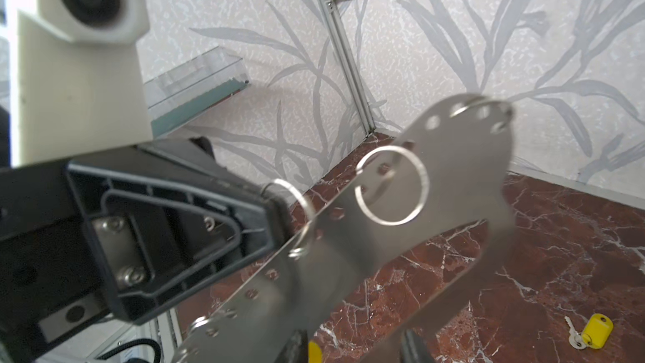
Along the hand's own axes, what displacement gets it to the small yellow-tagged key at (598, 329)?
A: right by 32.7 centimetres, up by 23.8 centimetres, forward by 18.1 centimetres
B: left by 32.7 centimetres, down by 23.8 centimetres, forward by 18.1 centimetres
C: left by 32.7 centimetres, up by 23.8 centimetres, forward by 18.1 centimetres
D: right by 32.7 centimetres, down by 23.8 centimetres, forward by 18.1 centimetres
D: right by 32.7 centimetres, down by 23.8 centimetres, forward by 18.1 centimetres
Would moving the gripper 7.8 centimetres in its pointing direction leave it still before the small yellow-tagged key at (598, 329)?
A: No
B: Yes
B: Yes
